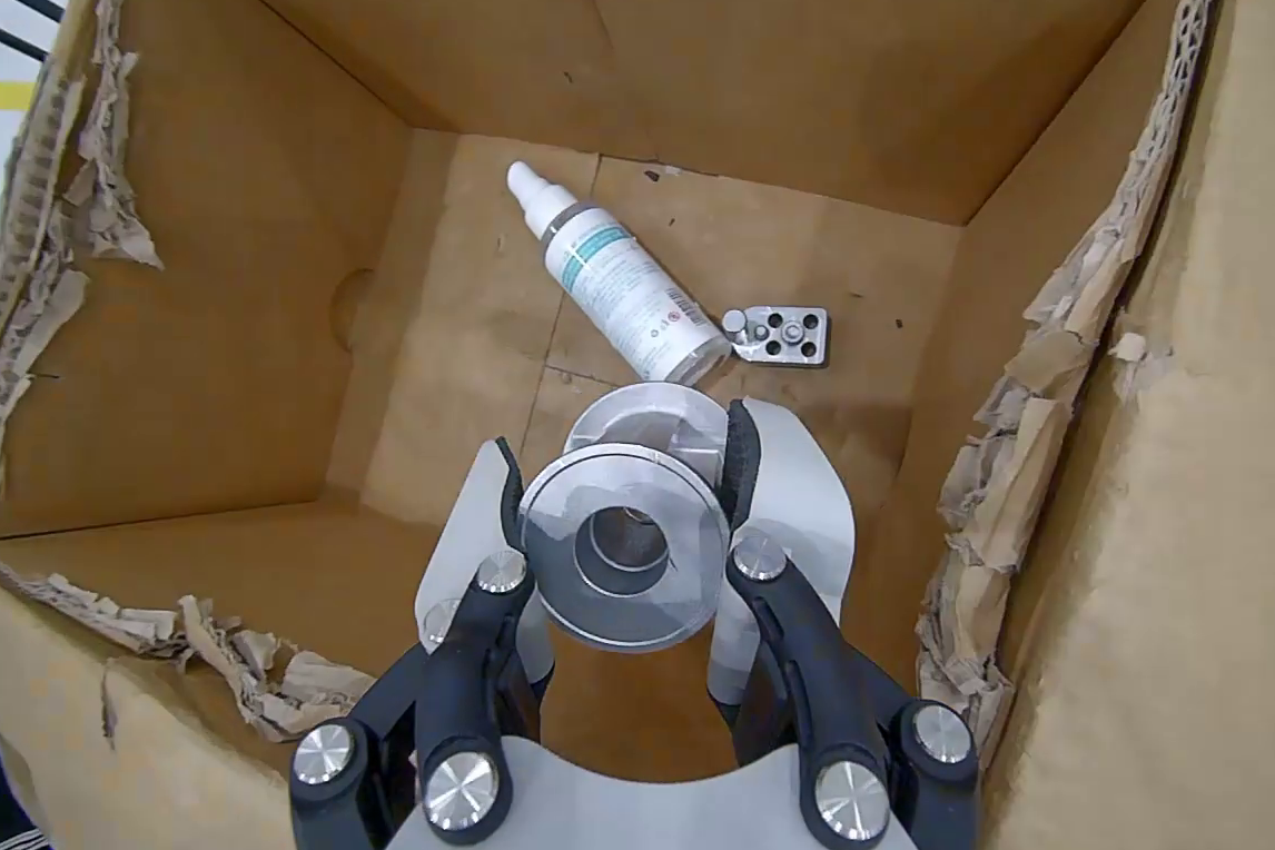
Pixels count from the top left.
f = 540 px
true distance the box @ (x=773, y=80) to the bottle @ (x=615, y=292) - 0.101 metres
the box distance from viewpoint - 0.175 metres
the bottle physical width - 0.039 metres
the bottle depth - 0.232 metres
